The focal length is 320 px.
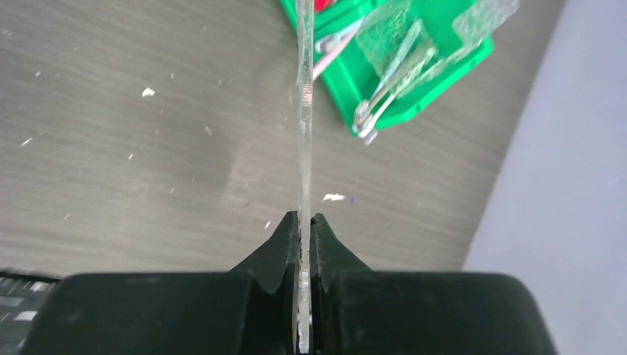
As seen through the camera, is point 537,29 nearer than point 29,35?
No

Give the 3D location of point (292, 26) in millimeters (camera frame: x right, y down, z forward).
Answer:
(-18, -167, 342)

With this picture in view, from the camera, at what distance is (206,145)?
0.330 meters

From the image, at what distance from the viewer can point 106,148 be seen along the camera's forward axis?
294 millimetres

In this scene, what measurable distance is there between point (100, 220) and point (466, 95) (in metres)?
0.482

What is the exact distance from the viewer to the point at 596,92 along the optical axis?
1.481 feet

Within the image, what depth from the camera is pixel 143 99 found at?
0.983 ft

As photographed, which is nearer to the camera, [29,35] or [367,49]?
[29,35]

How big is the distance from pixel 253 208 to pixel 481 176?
36.7cm

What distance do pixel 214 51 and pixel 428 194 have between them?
0.340 meters

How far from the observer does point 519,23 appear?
476mm

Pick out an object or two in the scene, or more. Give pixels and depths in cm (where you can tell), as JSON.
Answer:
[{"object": "clear textured tray", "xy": [303, 89]}, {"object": "green bin", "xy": [459, 55], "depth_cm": 33.2}]

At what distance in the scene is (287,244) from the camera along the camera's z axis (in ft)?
0.335

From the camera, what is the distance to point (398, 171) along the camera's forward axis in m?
0.435

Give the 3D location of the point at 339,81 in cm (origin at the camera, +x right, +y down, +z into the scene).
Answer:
(3.1, -10.4, 33.4)

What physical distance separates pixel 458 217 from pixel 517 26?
0.301 metres

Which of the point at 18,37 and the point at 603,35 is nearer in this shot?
the point at 18,37

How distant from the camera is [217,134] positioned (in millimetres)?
333
